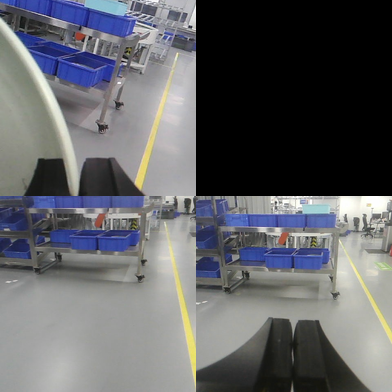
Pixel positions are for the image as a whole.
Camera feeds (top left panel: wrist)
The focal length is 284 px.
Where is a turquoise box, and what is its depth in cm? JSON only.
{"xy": [105, 3], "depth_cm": 210.6}
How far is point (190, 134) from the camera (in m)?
2.819
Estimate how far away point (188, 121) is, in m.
3.113
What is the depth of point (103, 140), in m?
2.306
